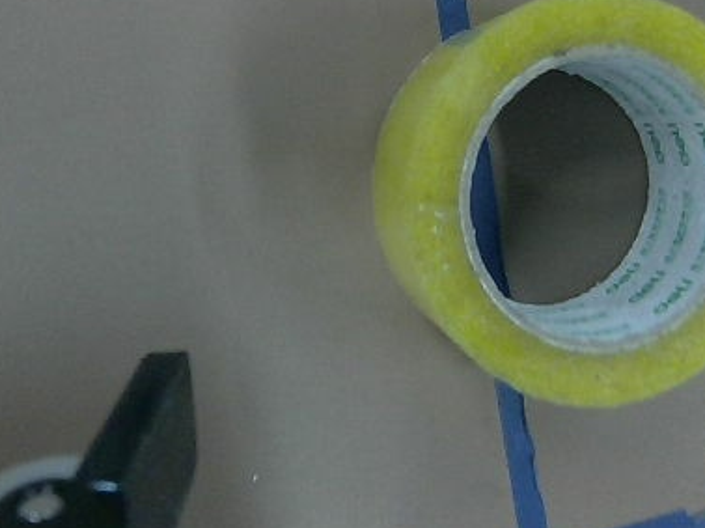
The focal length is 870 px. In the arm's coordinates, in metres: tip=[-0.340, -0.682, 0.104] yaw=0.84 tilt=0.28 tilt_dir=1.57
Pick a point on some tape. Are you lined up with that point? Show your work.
Tape: at (422, 224)
Where the gripper would land: (360, 282)
Gap right in the picture ≈ 0.008 m
Gap up in the picture ≈ 0.022 m
Picture right, in the arm's axes = (cos(yaw), sin(yaw)) = (cos(0.84), sin(0.84)) = (0.667, 0.745)
Picture up, in the arm's axes = (-sin(yaw), cos(yaw)) = (-0.745, 0.667)
Move = gap right · picture right + gap up · picture up = 0.008 · (0.667, 0.745) + 0.022 · (-0.745, 0.667) = (-0.011, 0.021) m
Goal = tip + move = (-0.340, -0.682) + (-0.011, 0.021) = (-0.351, -0.661) m
Length of the move = √((-0.011)² + 0.021²) = 0.024 m
Lined up (within 0.02 m)? 0.024 ≥ 0.02, so no
